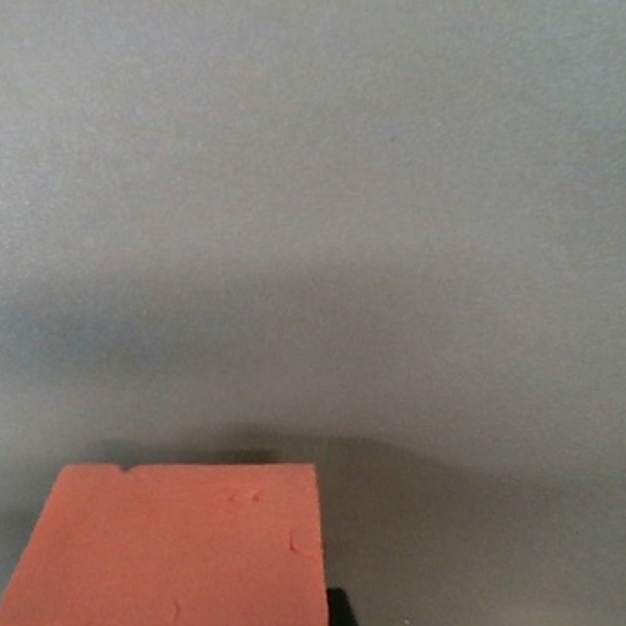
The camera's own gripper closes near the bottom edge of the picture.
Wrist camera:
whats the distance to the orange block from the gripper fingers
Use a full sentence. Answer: Distance from the claw tips to the orange block is estimated at 3.4 cm.
